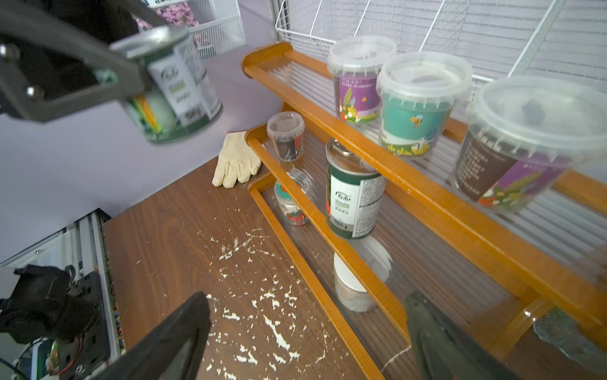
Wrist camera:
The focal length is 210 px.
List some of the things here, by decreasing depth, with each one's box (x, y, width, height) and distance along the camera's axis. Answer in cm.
white work glove: [212, 131, 49, 57], 66.2 cm
white wire basket: [137, 0, 109, 59], 46.2 cm
small plastic jar: [274, 181, 36, 45], 46.2 cm
small plastic jar: [267, 112, 38, 50], 37.8 cm
white lidded container: [334, 236, 58, 76], 30.8 cm
clear-lidded plastic tub: [328, 36, 68, 89], 19.4 cm
clear-lidded plastic tub: [377, 52, 95, 105], 15.3 cm
clear-lidded plastic tub: [451, 76, 156, 136], 11.5 cm

